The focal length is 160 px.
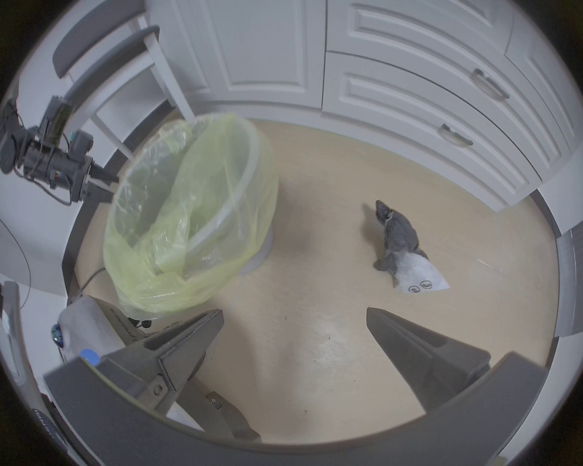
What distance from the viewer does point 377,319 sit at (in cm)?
7.9

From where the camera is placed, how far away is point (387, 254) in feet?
0.956

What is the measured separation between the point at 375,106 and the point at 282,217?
1.325 ft

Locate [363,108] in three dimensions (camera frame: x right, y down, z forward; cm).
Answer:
(20.4, -35.4, 34.8)

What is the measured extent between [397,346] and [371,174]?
46.2 centimetres

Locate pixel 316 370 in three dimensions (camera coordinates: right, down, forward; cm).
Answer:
(5.3, 28.7, 26.3)

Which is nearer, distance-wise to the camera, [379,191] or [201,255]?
[201,255]

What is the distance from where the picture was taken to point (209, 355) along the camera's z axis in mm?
283

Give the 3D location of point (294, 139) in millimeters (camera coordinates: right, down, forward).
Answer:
(11, -316, 484)

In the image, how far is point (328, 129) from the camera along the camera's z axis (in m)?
0.477

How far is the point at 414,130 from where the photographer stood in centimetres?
32.7

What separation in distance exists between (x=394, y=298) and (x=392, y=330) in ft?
1.031

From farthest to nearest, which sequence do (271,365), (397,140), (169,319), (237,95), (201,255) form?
(237,95)
(397,140)
(169,319)
(271,365)
(201,255)

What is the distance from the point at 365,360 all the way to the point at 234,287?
0.330 m

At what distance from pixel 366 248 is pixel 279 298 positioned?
0.226 meters

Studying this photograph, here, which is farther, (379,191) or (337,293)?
(379,191)

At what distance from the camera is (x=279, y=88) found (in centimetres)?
38.7

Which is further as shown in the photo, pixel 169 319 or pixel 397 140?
pixel 397 140

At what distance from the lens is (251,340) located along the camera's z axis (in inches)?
11.56

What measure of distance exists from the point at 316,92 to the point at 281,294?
55.2 cm

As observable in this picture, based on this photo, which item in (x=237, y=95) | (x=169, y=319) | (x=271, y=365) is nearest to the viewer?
(x=271, y=365)

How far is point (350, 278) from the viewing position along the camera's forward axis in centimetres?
32.5

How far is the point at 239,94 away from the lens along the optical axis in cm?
44.5
